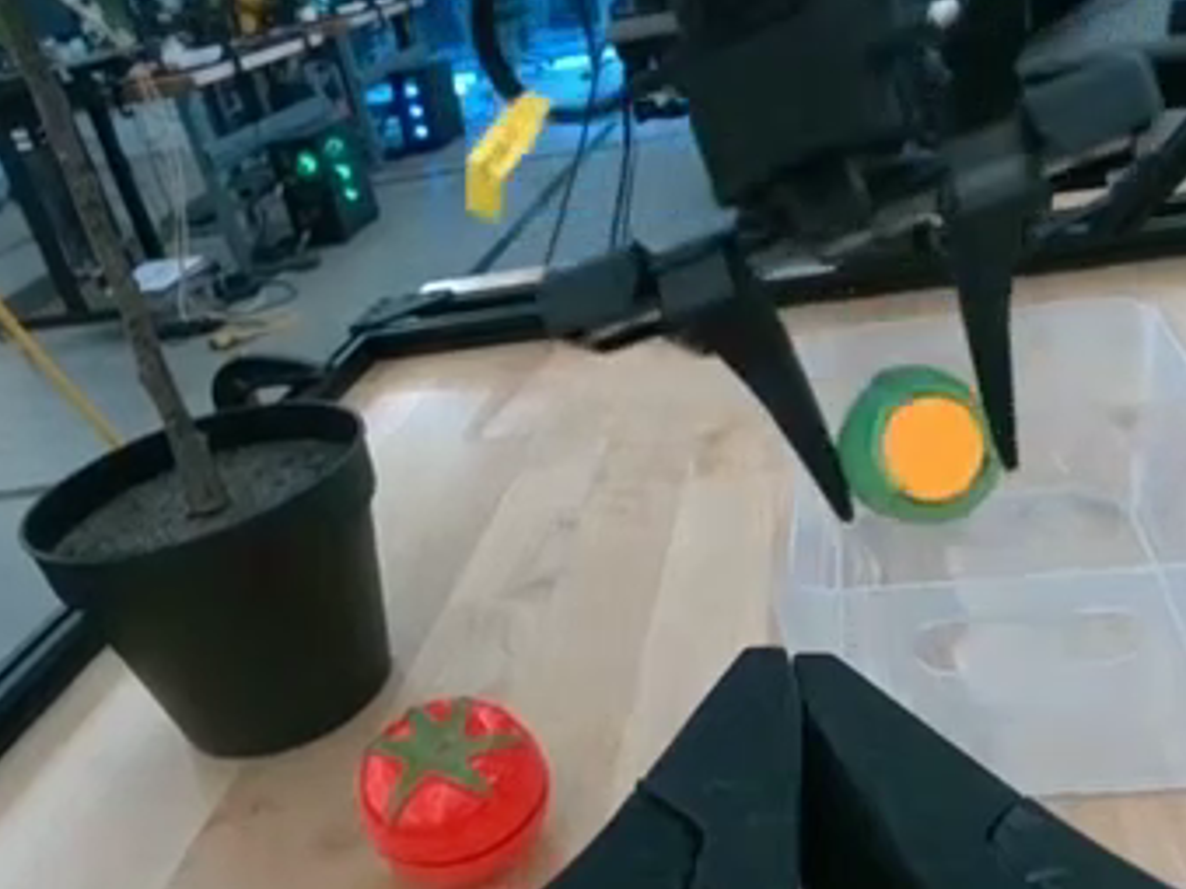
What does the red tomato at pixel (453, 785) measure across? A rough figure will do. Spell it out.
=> fifty-two millimetres
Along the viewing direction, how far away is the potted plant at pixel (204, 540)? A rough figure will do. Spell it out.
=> three hundred fifty-five millimetres
